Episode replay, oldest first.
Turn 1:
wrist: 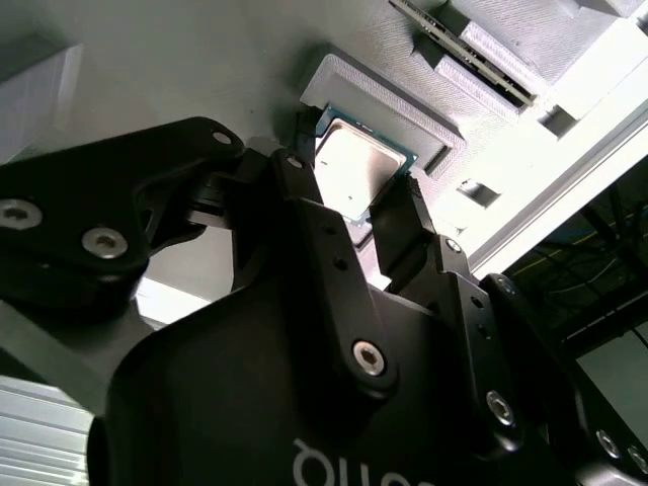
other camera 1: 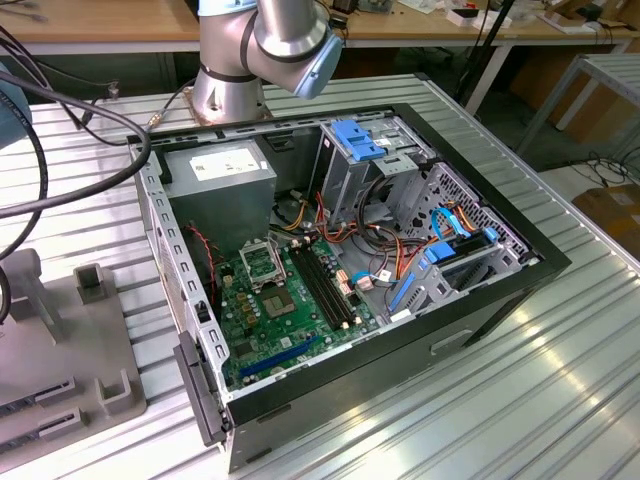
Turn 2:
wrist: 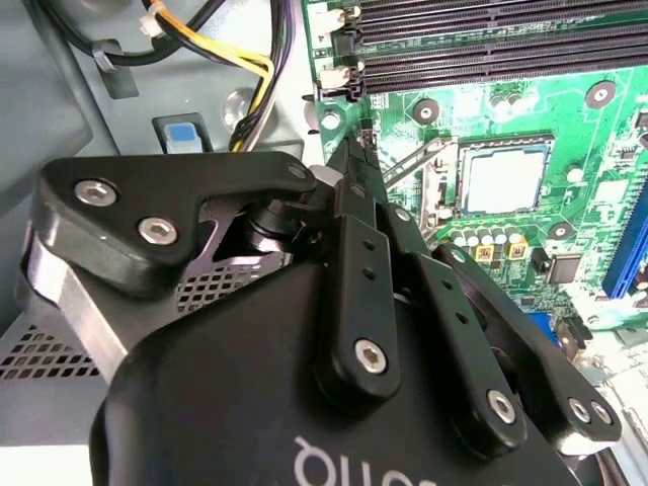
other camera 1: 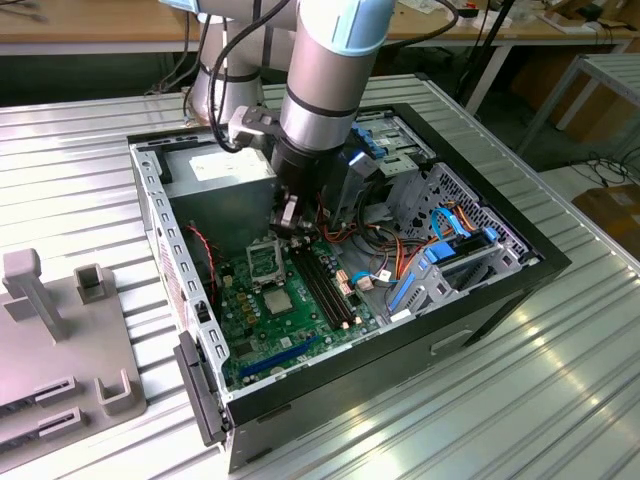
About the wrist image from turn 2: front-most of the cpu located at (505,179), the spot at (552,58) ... The spot at (552,58)
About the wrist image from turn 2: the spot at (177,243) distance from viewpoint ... 7 cm
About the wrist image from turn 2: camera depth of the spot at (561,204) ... 21 cm
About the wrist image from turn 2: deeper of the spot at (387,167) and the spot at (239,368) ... The spot at (387,167)
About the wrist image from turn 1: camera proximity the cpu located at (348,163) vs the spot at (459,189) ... The cpu located at (348,163)
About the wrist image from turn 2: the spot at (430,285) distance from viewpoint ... 10 cm
